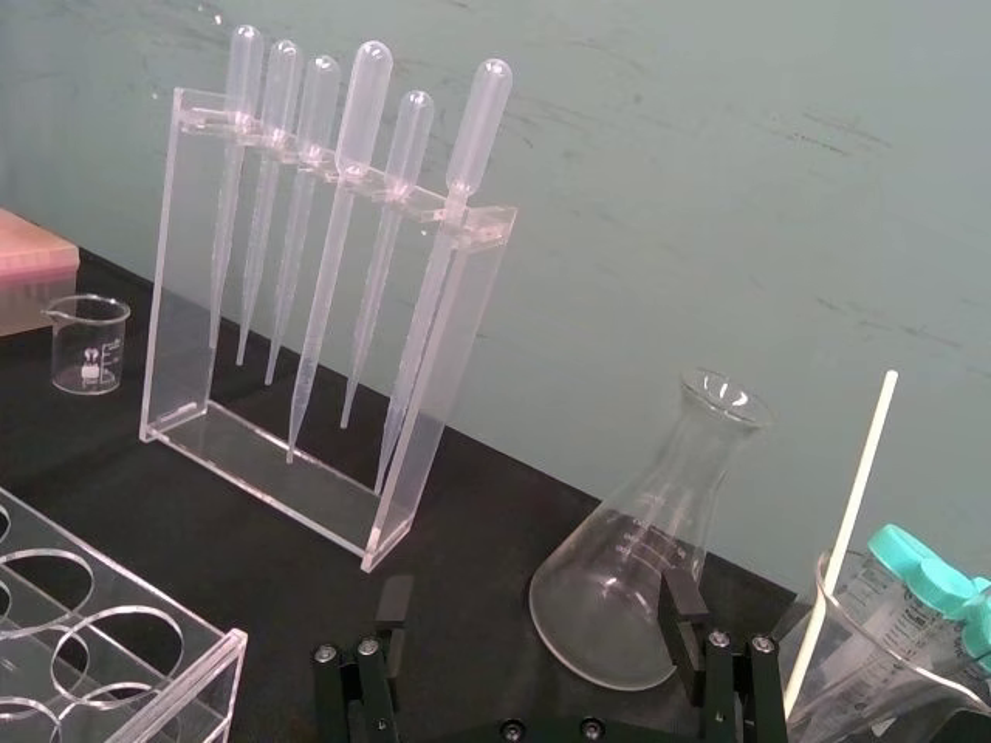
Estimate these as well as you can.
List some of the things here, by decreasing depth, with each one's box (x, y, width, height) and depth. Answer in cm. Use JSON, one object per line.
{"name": "pink pipette tip box", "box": [0, 209, 79, 76], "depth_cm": 37.1}
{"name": "clear acrylic pipette stand", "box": [139, 88, 377, 483], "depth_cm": 35.2}
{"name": "small glass beaker", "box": [43, 294, 87, 101], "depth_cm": 34.0}
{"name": "glass Erlenmeyer flask", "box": [530, 370, 241, 320], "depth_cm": 29.0}
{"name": "clear plastic pipette", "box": [209, 25, 54, 323], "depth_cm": 25.9}
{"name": "clear plastic pipette", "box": [237, 40, 65, 325], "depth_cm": 25.6}
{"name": "clear plastic pipette", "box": [265, 56, 76, 329], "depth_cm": 24.5}
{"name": "clear plastic pipette", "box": [341, 91, 93, 336], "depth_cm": 23.3}
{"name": "clear plastic pipette", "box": [286, 42, 106, 421], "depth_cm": 23.2}
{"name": "small glass beaker", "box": [774, 553, 217, 190], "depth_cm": 22.8}
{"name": "clear plastic pipette", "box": [375, 59, 138, 433], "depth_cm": 22.7}

